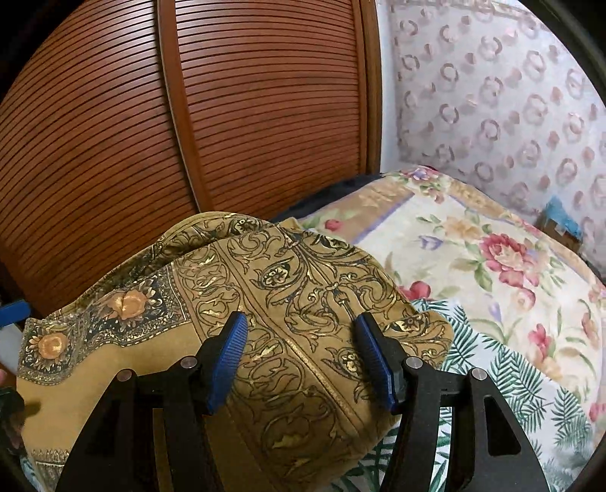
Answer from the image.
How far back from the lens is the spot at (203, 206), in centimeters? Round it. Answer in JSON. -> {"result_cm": 60}
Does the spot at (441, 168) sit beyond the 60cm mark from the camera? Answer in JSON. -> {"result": true}
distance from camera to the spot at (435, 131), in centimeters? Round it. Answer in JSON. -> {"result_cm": 120}
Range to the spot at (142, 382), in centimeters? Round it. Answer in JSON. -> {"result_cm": 6}
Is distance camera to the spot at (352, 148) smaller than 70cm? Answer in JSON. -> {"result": false}
